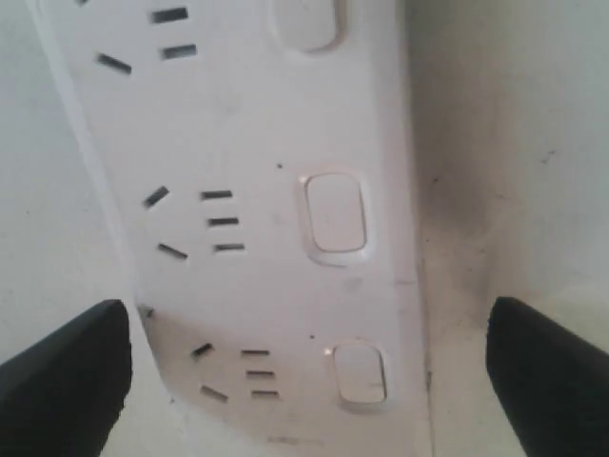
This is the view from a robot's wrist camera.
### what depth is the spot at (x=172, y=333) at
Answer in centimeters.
11.0 cm

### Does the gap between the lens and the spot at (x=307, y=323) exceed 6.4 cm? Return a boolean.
True

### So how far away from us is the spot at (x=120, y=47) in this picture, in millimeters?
86 mm

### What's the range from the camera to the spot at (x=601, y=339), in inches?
5.0 in

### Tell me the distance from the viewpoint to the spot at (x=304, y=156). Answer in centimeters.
8.7 cm

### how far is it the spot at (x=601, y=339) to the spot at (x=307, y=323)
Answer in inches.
3.3 in

